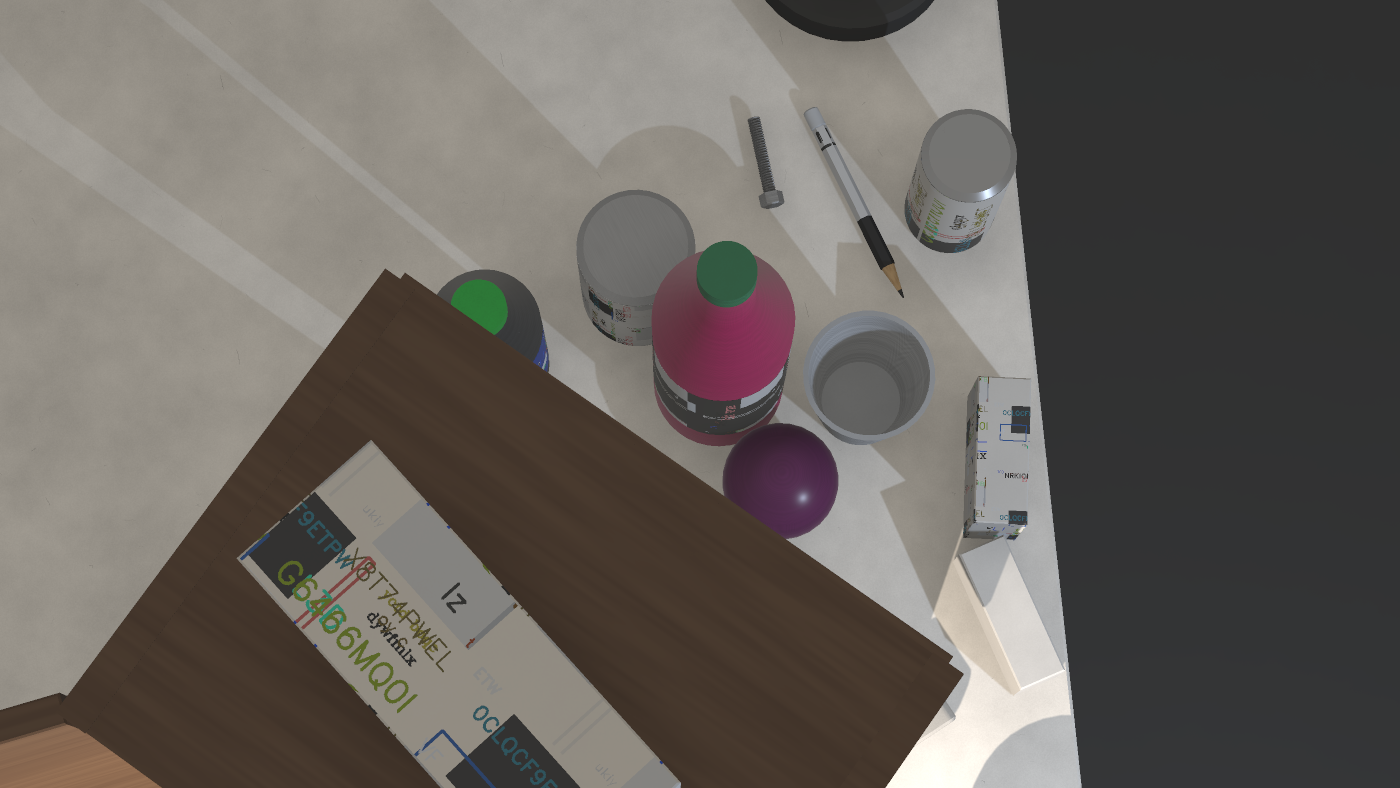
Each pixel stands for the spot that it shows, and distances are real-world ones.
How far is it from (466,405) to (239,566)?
0.385 feet

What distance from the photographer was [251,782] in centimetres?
128.6

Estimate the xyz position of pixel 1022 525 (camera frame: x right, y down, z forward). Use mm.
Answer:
(181, 74, 1734)

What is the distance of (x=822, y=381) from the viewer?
1796 mm

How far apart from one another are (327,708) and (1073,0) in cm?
154.2

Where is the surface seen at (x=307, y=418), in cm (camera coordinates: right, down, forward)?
(-16.7, 1.0, 131.3)

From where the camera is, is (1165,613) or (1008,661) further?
(1165,613)

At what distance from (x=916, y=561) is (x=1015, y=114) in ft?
3.088

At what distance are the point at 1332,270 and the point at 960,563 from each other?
977 mm

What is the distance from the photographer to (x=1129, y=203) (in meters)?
2.646

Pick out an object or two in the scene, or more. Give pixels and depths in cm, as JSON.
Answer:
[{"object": "bottle", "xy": [721, 343], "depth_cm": 158.7}]

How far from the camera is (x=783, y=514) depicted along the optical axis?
1739 millimetres

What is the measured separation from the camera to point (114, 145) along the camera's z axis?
1.834 metres

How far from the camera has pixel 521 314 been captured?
5.529 ft

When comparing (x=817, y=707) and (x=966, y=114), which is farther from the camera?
(x=966, y=114)

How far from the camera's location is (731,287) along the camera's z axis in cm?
151.4

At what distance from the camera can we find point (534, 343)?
169.7 cm
